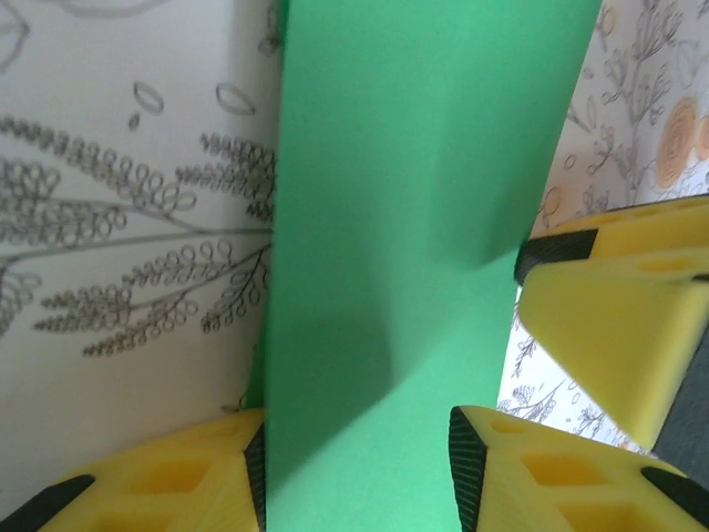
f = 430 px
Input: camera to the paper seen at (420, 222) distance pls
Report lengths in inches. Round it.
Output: Roughly 4 inches
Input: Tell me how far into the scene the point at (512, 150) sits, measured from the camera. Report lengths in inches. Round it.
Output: Roughly 5 inches
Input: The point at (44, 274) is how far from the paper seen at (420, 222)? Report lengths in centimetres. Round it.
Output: Roughly 7 centimetres
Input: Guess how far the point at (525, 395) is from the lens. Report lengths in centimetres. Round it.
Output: Roughly 17 centimetres
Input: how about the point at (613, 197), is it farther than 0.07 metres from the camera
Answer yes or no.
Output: Yes
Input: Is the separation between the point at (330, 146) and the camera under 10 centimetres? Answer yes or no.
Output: Yes
